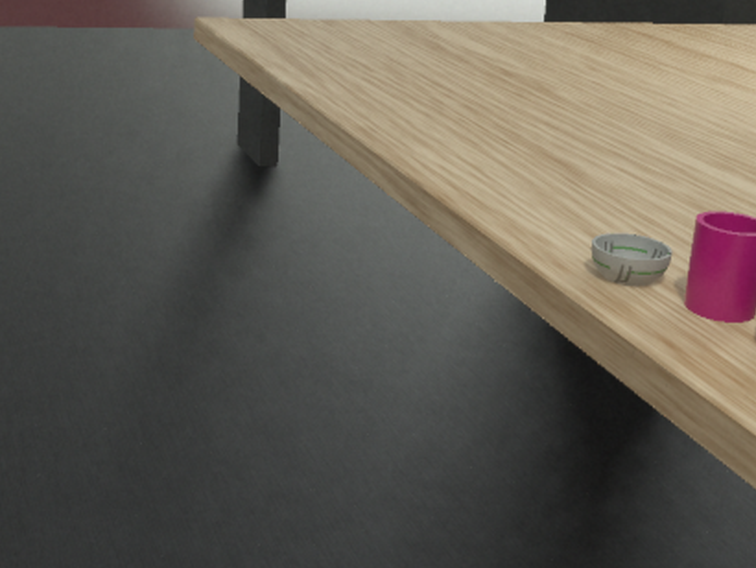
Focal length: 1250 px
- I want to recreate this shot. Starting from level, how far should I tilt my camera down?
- 21 deg
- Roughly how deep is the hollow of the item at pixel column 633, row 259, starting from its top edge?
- 1.9 centimetres
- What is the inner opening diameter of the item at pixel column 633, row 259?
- 4.7 centimetres
